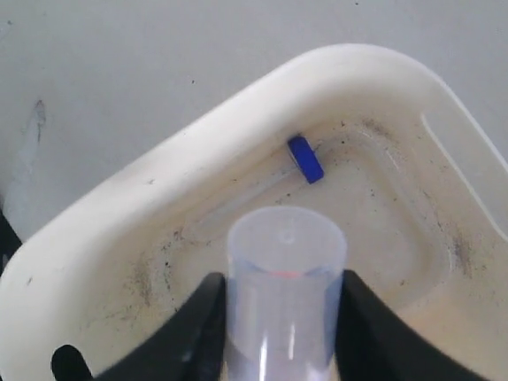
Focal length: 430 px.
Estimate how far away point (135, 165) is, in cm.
20.3
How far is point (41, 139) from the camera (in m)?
0.365
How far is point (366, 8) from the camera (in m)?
0.333
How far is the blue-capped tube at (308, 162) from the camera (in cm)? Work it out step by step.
Physical size: about 3.7 cm
Edges: (293, 137), (318, 180)
Size in pixels = sqrt((318 - 293)^2 + (180 - 137)^2) = 50 px
Distance = focal length * physical size / size in pixels = 430 * 3.7 / 50 = 31.8 cm
